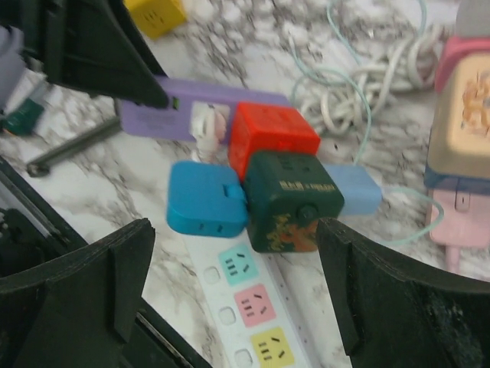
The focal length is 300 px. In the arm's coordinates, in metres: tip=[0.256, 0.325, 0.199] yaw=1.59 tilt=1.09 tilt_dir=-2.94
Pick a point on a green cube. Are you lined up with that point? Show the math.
Green cube: at (290, 199)
Where the gripper would land if lowered straight down: (263, 229)
Offset right in the picture ≈ 0.020 m
Offset up in the picture ≈ 0.018 m
Picture right, in the arm's axes = (cos(yaw), sin(yaw)) = (cos(1.59), sin(1.59)) = (-0.019, 1.000)
Picture up, in the arm's axes = (-sin(yaw), cos(yaw)) = (-1.000, -0.019)
Move = offset right × picture right + offset up × picture up = 0.020 × (-0.019, 1.000) + 0.018 × (-1.000, -0.019) = (-0.018, 0.020) m
New position = tip + move = (0.256, 0.325) + (-0.018, 0.020) = (0.238, 0.345) m
Length of the move = √((-0.018)² + 0.020²) = 0.027 m
Lined up (within 0.02 m)? 0.027 ≥ 0.02, so no
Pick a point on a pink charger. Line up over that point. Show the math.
Pink charger: at (461, 218)
Where the gripper would land if lowered straight down: (263, 229)
Offset right in the picture ≈ 0.143 m
Offset up in the picture ≈ 0.009 m
Picture right, in the arm's axes = (cos(yaw), sin(yaw)) = (cos(1.59), sin(1.59)) = (-0.019, 1.000)
Picture up, in the arm's axes = (-sin(yaw), cos(yaw)) = (-1.000, -0.019)
Move = offset right × picture right + offset up × picture up = 0.143 × (-0.019, 1.000) + 0.009 × (-1.000, -0.019) = (-0.012, 0.143) m
New position = tip + move = (0.256, 0.325) + (-0.012, 0.143) = (0.244, 0.468) m
Length of the move = √((-0.012)² + 0.143²) = 0.144 m
Lined up already (within 0.02 m)? 0.144 ≥ 0.02, so no
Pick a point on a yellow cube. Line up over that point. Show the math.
Yellow cube: at (158, 13)
Where the gripper would land if lowered straight down: (263, 229)
Offset right in the picture ≈ -0.156 m
Offset up in the picture ≈ 0.275 m
Picture right, in the arm's axes = (cos(yaw), sin(yaw)) = (cos(1.59), sin(1.59)) = (-0.019, 1.000)
Picture up, in the arm's axes = (-sin(yaw), cos(yaw)) = (-1.000, -0.019)
Move = offset right × picture right + offset up × picture up = -0.156 × (-0.019, 1.000) + 0.275 × (-1.000, -0.019) = (-0.272, -0.161) m
New position = tip + move = (0.256, 0.325) + (-0.272, -0.161) = (-0.016, 0.164) m
Length of the move = √((-0.272)² + (-0.161)²) = 0.316 m
Lined up already (within 0.02 m)? 0.316 ≥ 0.02, so no
